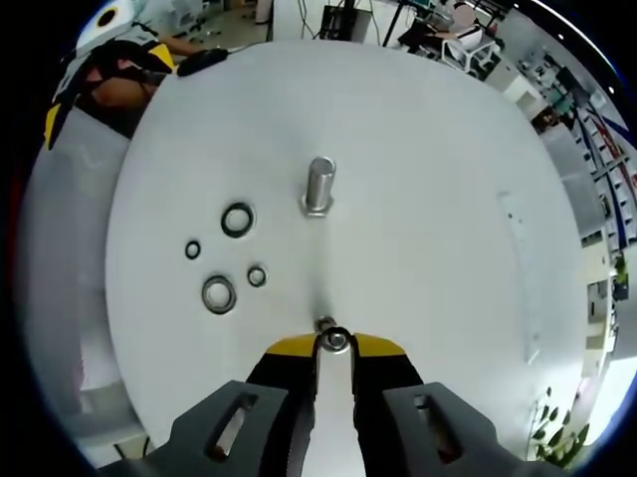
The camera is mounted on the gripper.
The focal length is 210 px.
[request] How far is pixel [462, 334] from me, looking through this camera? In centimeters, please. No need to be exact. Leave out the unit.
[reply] 19
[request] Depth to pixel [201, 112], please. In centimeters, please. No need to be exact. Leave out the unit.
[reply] 22
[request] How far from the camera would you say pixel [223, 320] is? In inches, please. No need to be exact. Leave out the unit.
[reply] 6
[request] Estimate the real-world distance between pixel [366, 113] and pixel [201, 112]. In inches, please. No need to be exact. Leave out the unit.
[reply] 9
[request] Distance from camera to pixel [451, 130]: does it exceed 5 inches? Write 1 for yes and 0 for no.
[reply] 1
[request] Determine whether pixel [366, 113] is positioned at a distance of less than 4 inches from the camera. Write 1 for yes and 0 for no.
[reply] 0
